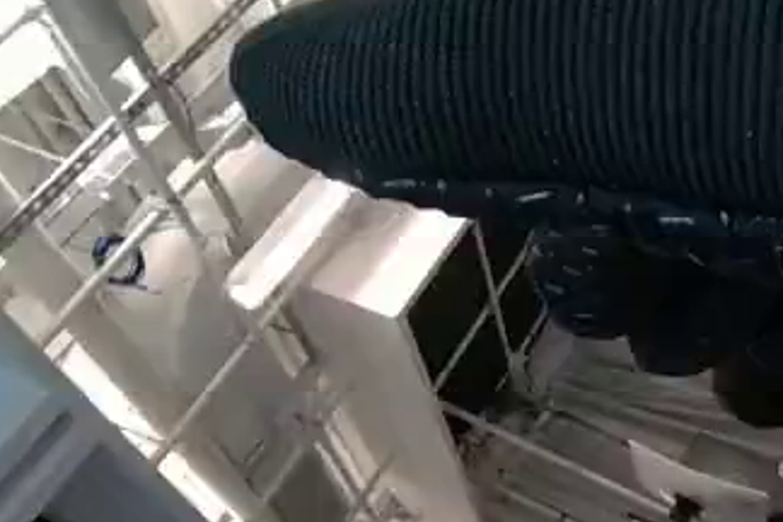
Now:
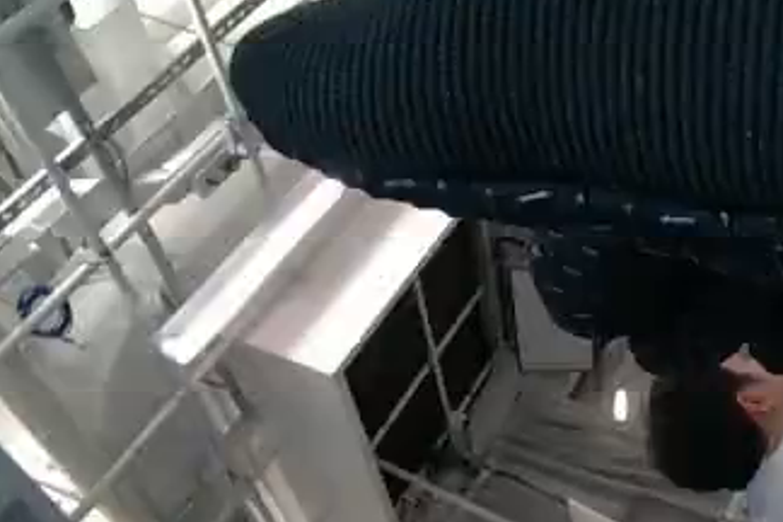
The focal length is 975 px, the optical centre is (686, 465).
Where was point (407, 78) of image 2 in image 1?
on the gripper
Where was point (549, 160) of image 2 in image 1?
on the gripper
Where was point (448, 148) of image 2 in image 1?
on the gripper
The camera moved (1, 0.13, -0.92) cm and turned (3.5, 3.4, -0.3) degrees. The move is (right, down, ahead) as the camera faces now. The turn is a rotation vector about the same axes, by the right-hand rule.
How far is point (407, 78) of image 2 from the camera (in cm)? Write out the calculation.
Same point in image 1: it moves with the camera, so can't triangulate
Estimated depth ≈ 7.9 cm
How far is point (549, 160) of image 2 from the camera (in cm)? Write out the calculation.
Same point in image 1: it moves with the camera, so can't triangulate
Estimated depth ≈ 7.8 cm
